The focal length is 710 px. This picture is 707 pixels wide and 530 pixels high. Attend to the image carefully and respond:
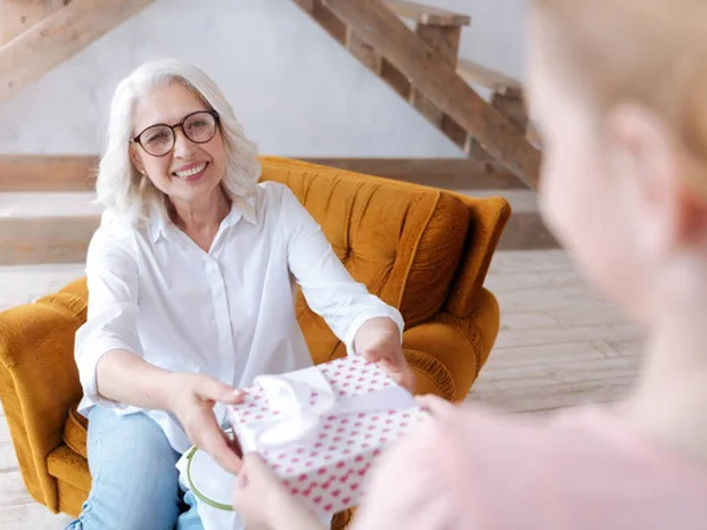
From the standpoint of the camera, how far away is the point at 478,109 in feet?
12.0

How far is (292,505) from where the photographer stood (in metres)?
0.76

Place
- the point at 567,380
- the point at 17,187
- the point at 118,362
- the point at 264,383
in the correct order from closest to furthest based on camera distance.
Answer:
the point at 264,383 → the point at 118,362 → the point at 567,380 → the point at 17,187

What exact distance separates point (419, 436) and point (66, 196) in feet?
11.2

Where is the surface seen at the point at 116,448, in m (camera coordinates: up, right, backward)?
(-0.36, -0.47, -1.37)

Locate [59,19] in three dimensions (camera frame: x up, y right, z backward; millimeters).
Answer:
(1067, -1277, -3036)

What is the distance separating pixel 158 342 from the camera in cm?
144

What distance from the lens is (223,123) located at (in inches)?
58.2

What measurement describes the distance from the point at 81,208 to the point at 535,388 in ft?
7.32

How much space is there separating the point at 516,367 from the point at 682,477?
2359 millimetres

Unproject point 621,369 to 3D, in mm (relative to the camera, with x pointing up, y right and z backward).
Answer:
(-404, 1040, -2761)

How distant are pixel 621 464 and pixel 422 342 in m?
1.21

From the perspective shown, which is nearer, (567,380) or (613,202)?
(613,202)

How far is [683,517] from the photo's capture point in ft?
1.34

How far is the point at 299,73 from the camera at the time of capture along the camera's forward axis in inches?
154

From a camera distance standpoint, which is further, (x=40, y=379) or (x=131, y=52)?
(x=131, y=52)

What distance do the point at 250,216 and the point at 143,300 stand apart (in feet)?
0.92

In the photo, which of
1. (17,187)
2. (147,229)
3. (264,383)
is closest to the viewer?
(264,383)

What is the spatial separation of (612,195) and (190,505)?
1.19 m

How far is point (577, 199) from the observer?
17.0 inches

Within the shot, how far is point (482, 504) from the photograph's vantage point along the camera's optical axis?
1.41ft

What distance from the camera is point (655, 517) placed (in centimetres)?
41

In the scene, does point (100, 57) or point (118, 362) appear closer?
point (118, 362)
